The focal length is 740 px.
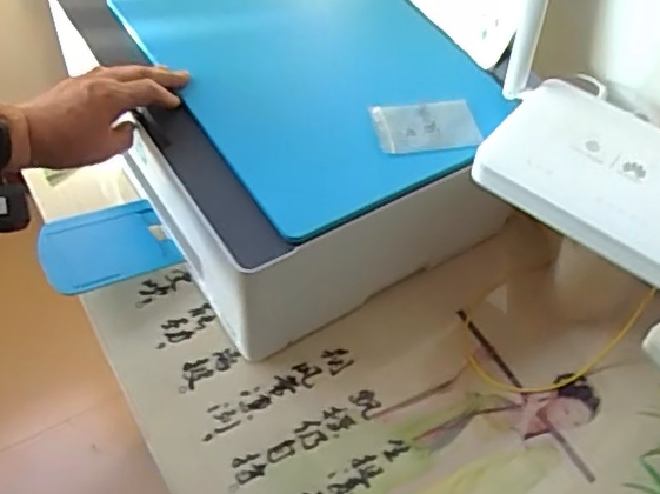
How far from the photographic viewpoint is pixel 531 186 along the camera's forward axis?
57.3 cm

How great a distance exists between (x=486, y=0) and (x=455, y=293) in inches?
16.86

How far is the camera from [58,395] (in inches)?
54.76

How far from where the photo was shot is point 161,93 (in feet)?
2.101

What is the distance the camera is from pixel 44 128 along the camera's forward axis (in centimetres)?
58.7

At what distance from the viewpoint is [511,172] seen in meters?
0.579

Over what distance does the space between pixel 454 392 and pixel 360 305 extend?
0.413ft

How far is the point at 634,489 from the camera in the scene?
0.618 meters

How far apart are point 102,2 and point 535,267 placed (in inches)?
20.56

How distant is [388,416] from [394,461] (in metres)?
0.040

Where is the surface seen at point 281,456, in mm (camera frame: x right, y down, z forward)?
(-40, 175, 627)

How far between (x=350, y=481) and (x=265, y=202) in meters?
0.239

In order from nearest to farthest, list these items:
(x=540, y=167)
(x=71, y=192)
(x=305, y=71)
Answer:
(x=540, y=167), (x=305, y=71), (x=71, y=192)

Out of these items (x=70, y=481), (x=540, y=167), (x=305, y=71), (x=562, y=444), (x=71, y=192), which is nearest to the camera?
(x=540, y=167)

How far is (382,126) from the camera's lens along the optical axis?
642 mm

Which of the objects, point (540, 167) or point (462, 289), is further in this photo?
point (462, 289)

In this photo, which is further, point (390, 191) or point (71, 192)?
point (71, 192)

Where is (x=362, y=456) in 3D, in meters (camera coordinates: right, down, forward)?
(0.028, 0.176, 0.627)

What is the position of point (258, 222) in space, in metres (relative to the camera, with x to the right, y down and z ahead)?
(-0.056, -0.019, 0.578)

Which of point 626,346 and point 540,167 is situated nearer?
point 540,167

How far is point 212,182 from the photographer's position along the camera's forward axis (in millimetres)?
604

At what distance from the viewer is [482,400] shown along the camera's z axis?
0.662 m

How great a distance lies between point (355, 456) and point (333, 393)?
61 mm
